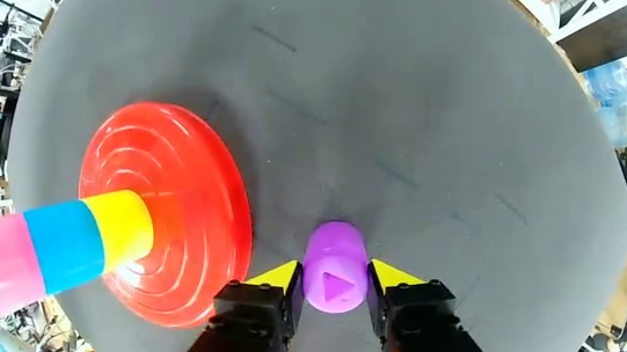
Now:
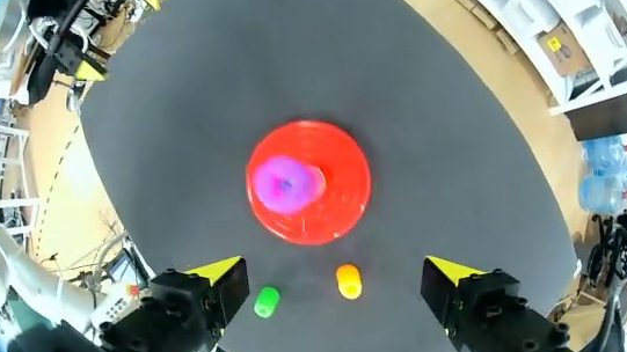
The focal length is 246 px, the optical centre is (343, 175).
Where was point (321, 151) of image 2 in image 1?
[134, 160]
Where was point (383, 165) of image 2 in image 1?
[258, 152]
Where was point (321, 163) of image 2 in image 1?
[138, 184]
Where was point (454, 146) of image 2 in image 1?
[425, 71]
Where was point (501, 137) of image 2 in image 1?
[514, 44]
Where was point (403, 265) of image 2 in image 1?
[363, 343]
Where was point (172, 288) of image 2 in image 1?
on the gripper
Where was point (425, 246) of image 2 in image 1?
hidden
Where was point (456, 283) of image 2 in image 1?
on the gripper
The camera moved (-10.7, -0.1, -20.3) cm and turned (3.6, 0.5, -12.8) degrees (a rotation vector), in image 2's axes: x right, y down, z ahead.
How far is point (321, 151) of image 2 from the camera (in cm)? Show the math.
Match in image 1: (134, 160)
Lens distortion: too large to triangulate
Depth ≈ 32.3 cm
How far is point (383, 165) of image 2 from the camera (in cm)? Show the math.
Match in image 1: (258, 152)
Lens distortion: small
With the camera's turn undone = (258, 152) rotated by (-3.6, -0.5, 12.8) degrees = (262, 149)
Disparity in x = 262 − 383 = -121 px
Pixels from centre = 262 − 343 = -81 px
Depth = (focal length × move right − pixels from centre × move ahead) ÷ disparity = (246 × (-10.7) − (-81) × (-20.3)) ÷ (-121) = (-2632.2 − 1644.3) ÷ (-121) = -4276.5 ÷ (-121) = 35.3 cm
